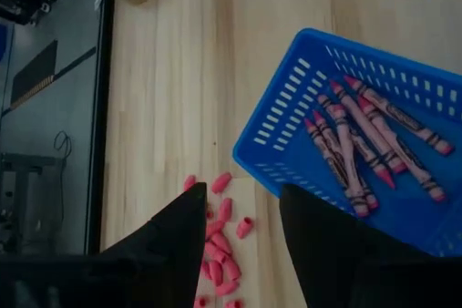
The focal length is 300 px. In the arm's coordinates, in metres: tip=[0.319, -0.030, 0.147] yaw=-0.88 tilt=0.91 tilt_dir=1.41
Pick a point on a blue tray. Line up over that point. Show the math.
Blue tray: pixel (461, 106)
Going straight down, the gripper lands at: (365, 215)
Gap right in the picture ≈ 0.069 m
Gap up in the picture ≈ 0.056 m
Picture right, in the arm's axes = (cos(yaw), sin(yaw)) = (cos(-0.88), sin(-0.88)) = (0.637, -0.771)
Picture up, in the arm's axes = (-sin(yaw), cos(yaw)) = (0.771, 0.637)
Move = gap right × picture right + gap up × picture up = 0.069 × (0.637, -0.771) + 0.056 × (0.771, 0.637) = (0.087, -0.018) m
New position = tip + move = (0.319, -0.030) + (0.087, -0.018) = (0.406, -0.048) m
Length of the move = √(0.087² + (-0.018)²) = 0.089 m
Lined up before the move (within 0.02 m)? 0.089 ≥ 0.02, so no
